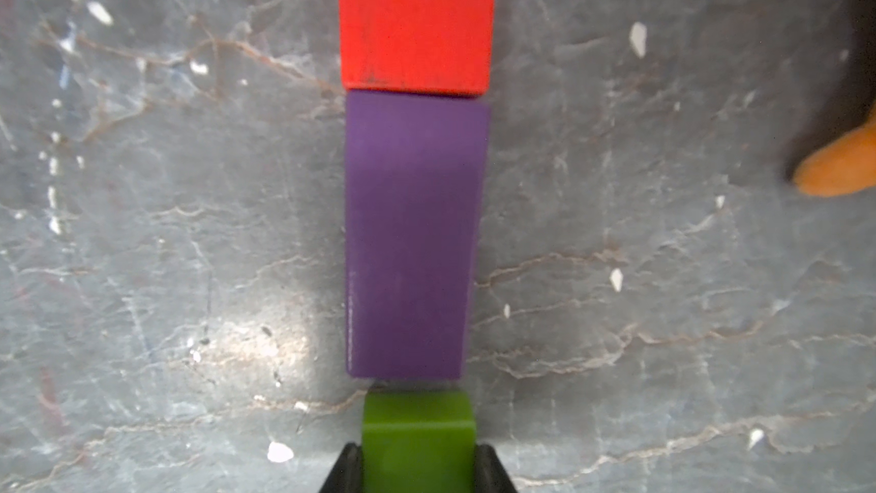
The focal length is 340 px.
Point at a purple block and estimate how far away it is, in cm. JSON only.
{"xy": [416, 139], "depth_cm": 7.0}
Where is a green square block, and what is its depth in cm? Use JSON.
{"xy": [419, 427], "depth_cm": 8.9}
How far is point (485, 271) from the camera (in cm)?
9.4
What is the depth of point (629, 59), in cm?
8.3
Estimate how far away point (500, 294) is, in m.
0.097
